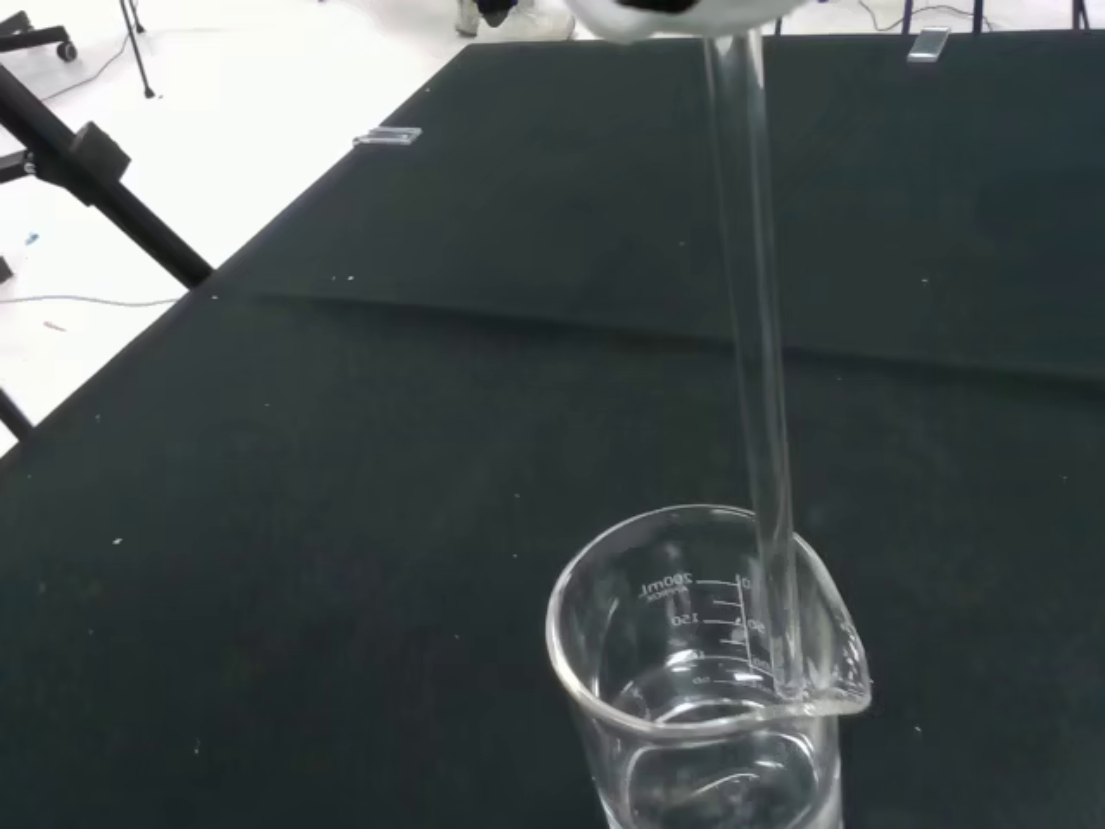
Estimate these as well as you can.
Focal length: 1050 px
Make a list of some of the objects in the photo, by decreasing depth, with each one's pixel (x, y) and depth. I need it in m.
- black metal stand: [16, 31]; 3.453 m
- black metal stand: [11, 417]; 1.051 m
- black metal stand: [88, 164]; 0.585 m
- black metal stand: [14, 166]; 0.585 m
- clear glass beaker: [658, 636]; 0.289 m

